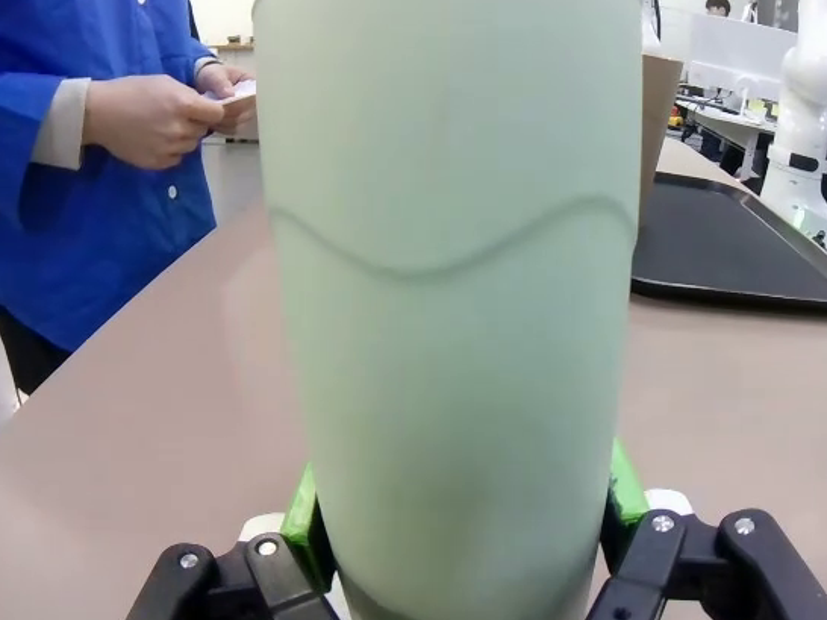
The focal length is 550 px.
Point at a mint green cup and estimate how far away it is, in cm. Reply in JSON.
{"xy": [452, 118], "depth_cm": 6.2}
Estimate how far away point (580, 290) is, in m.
0.075
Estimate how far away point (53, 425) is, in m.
0.190
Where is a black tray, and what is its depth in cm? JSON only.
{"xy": [714, 244], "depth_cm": 46.6}
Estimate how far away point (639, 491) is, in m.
0.105
